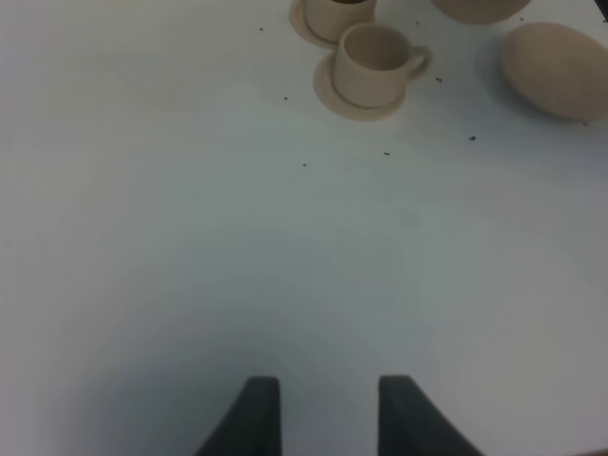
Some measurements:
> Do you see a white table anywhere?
Yes.
